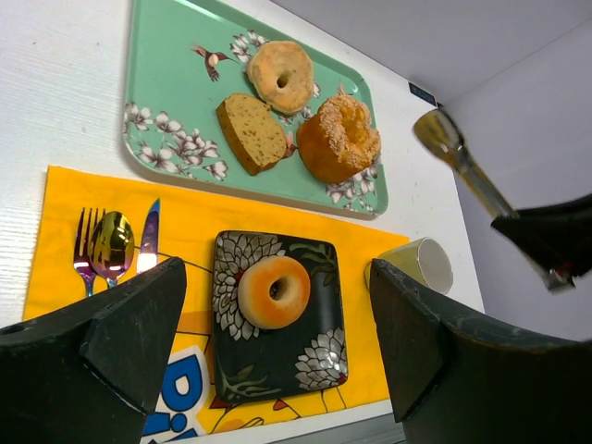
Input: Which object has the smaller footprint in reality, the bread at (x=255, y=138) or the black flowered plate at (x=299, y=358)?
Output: bread
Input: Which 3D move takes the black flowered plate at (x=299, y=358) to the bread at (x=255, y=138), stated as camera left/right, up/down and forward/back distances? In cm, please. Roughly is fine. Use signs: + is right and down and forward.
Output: -6, -29, 4
